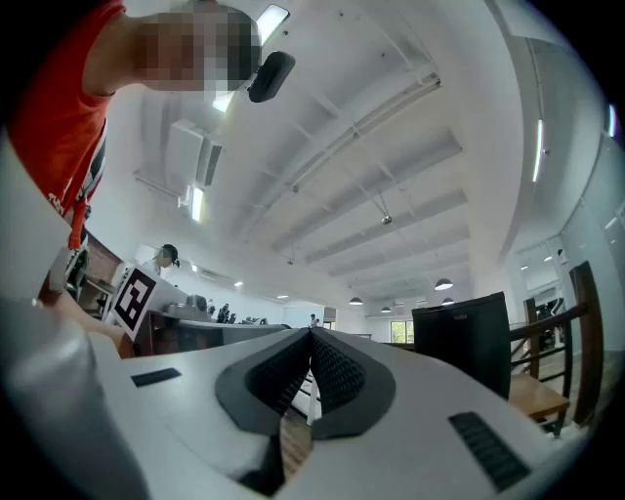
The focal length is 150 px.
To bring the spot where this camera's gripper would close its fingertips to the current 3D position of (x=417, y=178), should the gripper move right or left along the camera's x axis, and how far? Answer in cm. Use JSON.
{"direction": "right", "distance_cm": 192.8}

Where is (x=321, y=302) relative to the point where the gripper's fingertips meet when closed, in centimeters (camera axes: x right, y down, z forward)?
(41.0, 220.5, 631.4)

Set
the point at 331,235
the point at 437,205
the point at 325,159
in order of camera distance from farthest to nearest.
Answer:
the point at 331,235 → the point at 437,205 → the point at 325,159

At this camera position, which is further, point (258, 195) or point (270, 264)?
point (270, 264)

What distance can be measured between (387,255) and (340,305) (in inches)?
129.69

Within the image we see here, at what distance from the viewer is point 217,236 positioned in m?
4.571

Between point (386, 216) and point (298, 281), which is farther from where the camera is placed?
point (298, 281)

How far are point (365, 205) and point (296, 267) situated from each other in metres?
3.810

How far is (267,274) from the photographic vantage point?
5.471 m

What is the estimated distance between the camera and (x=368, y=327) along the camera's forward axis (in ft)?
20.946

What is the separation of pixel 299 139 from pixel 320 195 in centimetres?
129.6

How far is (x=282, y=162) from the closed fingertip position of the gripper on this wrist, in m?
2.908

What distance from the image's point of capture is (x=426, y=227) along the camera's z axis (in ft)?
11.314

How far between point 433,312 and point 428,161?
2774 millimetres

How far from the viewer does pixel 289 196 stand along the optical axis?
289.2 centimetres

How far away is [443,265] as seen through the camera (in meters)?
4.396

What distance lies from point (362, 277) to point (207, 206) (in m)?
6.390

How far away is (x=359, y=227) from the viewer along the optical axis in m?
3.961

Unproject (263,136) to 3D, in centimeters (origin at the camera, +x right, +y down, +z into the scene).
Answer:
(-80.0, -187.0, 196.4)

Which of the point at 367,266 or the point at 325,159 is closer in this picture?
the point at 325,159

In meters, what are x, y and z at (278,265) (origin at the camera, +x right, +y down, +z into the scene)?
(-1.336, 0.521, 5.712)

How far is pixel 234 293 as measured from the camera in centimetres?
584.7

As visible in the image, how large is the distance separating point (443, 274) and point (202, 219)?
8.959 m

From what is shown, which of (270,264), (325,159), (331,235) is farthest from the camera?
(270,264)

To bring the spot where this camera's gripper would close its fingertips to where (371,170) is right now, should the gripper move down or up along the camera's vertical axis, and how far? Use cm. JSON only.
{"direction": "up", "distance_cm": 156.2}

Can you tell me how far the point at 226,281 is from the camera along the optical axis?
224.75 inches

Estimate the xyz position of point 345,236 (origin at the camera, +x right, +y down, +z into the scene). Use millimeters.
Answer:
(988, -461, 4424)
